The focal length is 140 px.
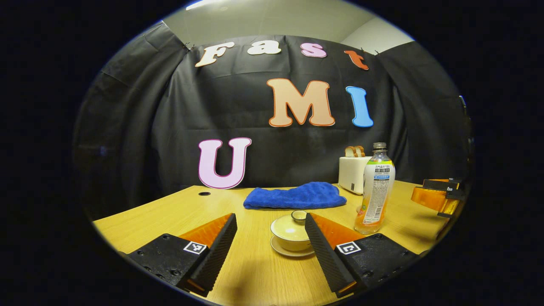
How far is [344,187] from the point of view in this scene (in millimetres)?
526

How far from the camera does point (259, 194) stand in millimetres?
427

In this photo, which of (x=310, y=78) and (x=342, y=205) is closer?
(x=342, y=205)

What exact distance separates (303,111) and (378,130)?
500 millimetres

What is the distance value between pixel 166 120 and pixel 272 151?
62.0 cm

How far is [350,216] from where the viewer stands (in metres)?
0.26

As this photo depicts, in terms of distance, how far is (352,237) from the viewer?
0.07m

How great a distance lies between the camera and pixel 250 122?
65.6 cm

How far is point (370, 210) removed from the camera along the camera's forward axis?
169 mm

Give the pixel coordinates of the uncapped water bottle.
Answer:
[375,191]

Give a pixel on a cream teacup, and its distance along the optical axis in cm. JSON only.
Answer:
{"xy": [292, 236], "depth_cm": 14.7}

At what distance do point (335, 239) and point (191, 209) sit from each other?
0.38 metres

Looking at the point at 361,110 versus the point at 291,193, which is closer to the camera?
the point at 291,193

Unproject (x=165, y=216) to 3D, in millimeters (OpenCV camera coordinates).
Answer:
(-267, 178, 235)

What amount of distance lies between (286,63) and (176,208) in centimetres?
94.0

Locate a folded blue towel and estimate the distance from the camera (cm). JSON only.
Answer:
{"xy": [295, 196], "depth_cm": 39.7}

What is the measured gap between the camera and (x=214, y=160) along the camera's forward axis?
0.64m

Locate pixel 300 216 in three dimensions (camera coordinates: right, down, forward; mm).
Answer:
(43, 102, 179)

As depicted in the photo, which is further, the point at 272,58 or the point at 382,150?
the point at 272,58

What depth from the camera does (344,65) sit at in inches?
25.39
